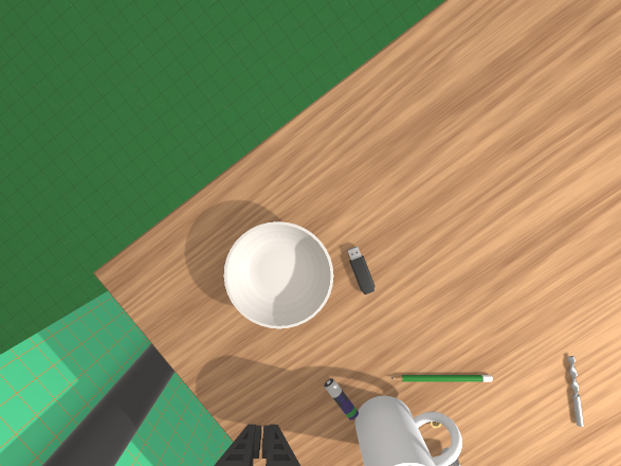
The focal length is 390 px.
> What side-to-side motion aligns the claw with the mug? Round it. Don't use digits.
Twelve centimetres to the right.
> Quick one: lateral offset from the jaws to the battery? Round it. Don't use digits.
Seven centimetres to the right.
> Does pointing the jaws straight at the mug require an upward or a downward shift in the gripper camera image?
Down.
> Please report the left/right offset of the pen from the gripper. Round it. Don't use digits.
Nineteen centimetres to the right.
